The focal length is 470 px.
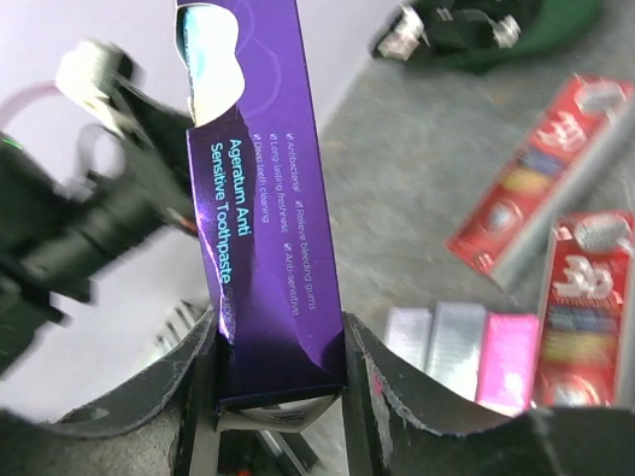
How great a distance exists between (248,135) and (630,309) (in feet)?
1.056

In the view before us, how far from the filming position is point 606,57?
47.3 cm

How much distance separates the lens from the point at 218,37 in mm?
149

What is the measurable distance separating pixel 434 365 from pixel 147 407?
0.371m

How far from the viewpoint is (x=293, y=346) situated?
0.125 metres

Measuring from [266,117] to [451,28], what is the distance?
510mm

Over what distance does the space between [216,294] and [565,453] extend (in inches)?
4.14

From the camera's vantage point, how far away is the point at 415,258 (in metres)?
0.522

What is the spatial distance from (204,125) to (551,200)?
0.355 metres

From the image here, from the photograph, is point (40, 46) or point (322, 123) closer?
point (40, 46)

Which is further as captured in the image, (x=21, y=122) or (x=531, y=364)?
(x=21, y=122)

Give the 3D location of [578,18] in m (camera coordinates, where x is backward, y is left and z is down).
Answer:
(-0.475, -0.252, -0.212)

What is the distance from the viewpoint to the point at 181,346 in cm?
10.8

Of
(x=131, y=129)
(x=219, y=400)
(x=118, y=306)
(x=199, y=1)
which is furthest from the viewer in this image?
(x=118, y=306)

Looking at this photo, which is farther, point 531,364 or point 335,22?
point 335,22

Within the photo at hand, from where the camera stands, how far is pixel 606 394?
32.1cm

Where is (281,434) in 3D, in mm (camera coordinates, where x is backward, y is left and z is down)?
(-540, 42, 230)

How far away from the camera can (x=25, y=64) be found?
561mm

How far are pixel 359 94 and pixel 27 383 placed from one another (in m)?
0.685

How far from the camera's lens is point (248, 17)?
0.494 feet

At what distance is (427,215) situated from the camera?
536mm

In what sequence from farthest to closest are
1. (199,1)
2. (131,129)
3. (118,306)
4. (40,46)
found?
(118,306) > (40,46) > (131,129) > (199,1)

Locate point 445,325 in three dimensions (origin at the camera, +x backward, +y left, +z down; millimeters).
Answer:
(-421, -113, 78)
